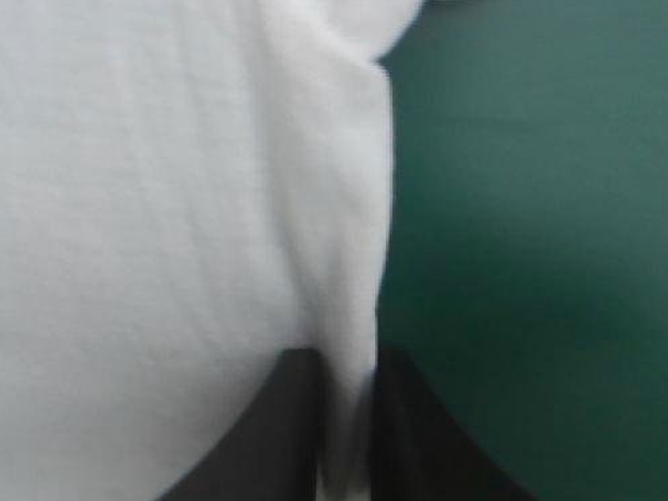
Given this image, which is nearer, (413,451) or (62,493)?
(413,451)

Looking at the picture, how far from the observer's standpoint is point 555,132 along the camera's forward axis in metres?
0.104

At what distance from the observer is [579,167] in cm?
10.6

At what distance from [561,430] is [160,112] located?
0.087 m

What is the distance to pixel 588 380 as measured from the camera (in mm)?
117

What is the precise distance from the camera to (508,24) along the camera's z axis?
100mm

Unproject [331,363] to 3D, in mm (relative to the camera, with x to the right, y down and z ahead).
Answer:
(0, 19, 110)

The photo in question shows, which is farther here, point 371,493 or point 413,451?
point 371,493

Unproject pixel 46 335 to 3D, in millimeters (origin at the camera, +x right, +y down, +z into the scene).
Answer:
(-49, 14, 114)

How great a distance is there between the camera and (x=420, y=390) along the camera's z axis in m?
0.102

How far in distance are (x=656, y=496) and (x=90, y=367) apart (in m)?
0.103

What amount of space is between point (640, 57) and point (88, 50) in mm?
83

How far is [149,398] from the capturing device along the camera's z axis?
117 mm

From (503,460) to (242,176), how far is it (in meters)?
0.070

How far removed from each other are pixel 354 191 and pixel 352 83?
0.016 metres

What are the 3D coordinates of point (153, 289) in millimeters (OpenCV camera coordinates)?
(-30, 6, 110)

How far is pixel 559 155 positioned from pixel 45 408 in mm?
98

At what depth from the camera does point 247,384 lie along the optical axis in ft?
0.379

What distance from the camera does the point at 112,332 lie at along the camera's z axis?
4.46 inches

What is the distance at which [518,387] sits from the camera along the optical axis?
118 mm
